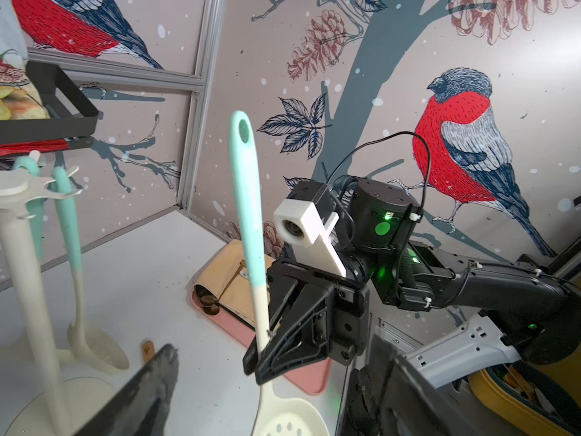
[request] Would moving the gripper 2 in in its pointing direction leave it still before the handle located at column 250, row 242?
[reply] Yes.
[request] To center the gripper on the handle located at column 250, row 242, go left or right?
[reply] Left, judging by the image.
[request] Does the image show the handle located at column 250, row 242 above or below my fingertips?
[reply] In the image, the handle located at column 250, row 242 is above the fingertips.
